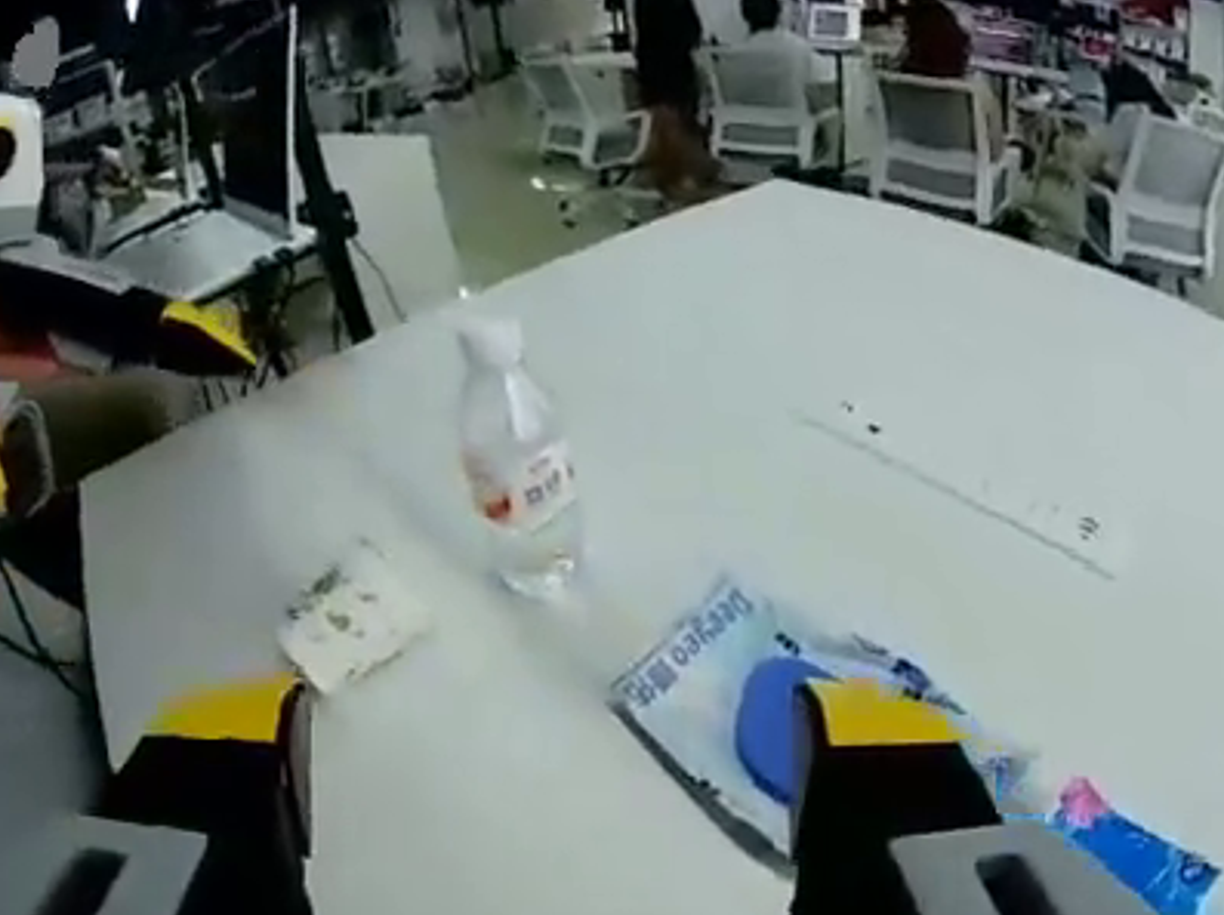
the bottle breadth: 56 mm
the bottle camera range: 340 mm
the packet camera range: 331 mm
